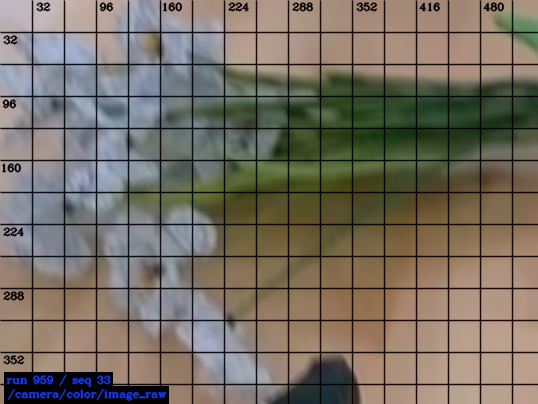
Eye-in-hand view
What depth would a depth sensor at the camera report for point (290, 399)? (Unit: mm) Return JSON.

{"estimate_mm": 94}

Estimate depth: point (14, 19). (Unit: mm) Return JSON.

{"estimate_mm": 432}

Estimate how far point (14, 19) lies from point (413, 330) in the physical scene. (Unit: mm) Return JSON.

{"estimate_mm": 269}

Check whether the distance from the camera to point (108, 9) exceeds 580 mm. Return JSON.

{"estimate": false}

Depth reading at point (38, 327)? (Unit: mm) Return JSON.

{"estimate_mm": 268}

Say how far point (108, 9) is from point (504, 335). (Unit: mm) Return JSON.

{"estimate_mm": 271}

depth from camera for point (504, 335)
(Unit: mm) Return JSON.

{"estimate_mm": 240}

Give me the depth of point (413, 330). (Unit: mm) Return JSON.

{"estimate_mm": 247}

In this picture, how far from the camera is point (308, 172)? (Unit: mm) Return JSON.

{"estimate_mm": 271}

